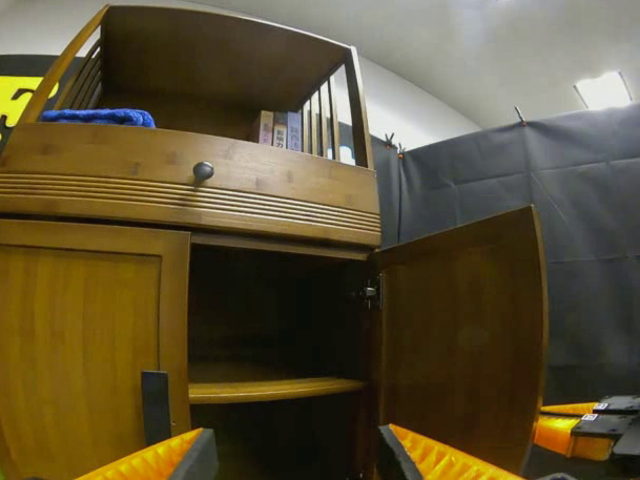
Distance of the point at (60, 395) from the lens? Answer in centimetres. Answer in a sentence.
Measured from the camera, the point at (60, 395) is 26.0 cm away.
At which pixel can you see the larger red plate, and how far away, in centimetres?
This photo doesn't show any larger red plate.
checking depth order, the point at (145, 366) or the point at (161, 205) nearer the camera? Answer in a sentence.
Measured from the camera, the closer of the point at (145, 366) and the point at (161, 205) is the point at (145, 366).
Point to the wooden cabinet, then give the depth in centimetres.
(180, 311), 35.5 cm
